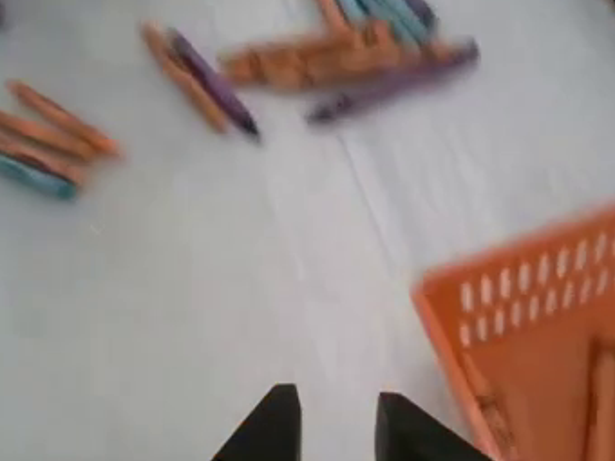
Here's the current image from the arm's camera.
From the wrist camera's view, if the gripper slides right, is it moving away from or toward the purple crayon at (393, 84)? toward
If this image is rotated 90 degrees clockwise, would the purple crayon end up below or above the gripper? below
